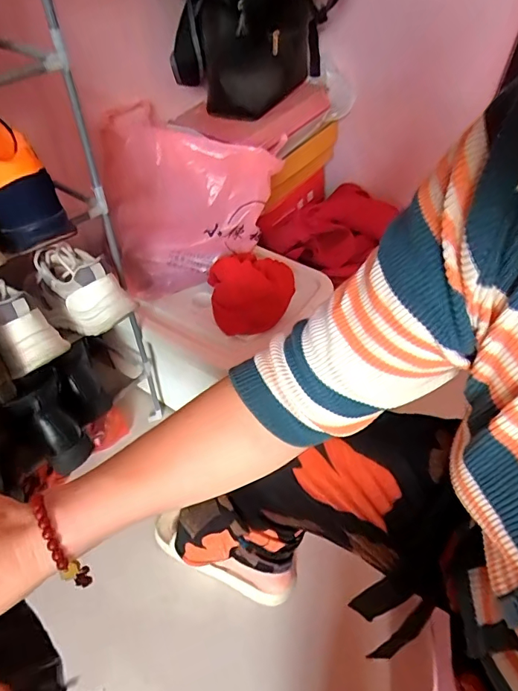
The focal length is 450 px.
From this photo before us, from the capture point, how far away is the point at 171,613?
2.379 feet

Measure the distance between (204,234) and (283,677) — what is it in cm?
72.5

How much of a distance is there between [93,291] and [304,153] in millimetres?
695

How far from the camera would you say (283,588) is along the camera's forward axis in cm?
72.5

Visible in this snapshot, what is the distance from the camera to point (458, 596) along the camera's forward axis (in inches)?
15.05

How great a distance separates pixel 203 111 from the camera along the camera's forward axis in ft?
3.489

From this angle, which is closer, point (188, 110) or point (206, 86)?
point (206, 86)

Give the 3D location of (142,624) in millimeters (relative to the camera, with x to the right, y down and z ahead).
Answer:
(-181, 433, 707)

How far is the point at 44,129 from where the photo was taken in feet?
2.152

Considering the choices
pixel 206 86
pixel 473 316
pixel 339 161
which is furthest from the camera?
pixel 339 161

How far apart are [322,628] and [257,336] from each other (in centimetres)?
48.6

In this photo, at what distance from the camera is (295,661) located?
700 mm

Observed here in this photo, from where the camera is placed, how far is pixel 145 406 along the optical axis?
0.993 m

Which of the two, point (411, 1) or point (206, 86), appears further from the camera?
point (411, 1)

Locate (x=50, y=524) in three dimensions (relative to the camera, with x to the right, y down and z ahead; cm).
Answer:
(-14.4, 12.4, 31.4)

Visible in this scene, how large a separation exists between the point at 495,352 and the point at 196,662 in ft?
2.277

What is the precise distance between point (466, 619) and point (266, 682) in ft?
1.492

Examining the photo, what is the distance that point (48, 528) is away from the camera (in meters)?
0.310

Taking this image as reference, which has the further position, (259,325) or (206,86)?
(206,86)

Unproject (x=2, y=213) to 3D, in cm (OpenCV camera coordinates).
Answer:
(-29.0, -14.9, 51.4)

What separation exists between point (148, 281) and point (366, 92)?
0.778 m

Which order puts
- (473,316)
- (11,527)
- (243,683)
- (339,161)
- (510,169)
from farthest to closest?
1. (339,161)
2. (243,683)
3. (11,527)
4. (473,316)
5. (510,169)

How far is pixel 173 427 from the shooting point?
0.356 metres
